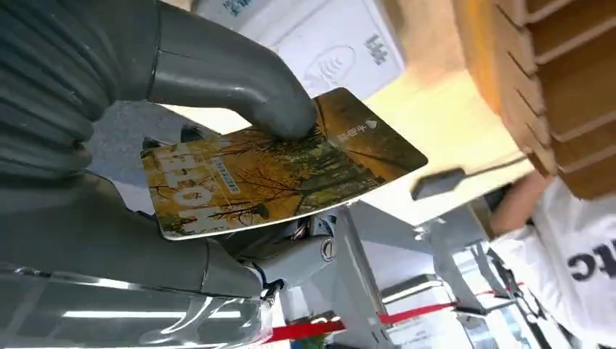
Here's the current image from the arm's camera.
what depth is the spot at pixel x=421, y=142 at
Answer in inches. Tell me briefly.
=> Close to 14.6 inches.
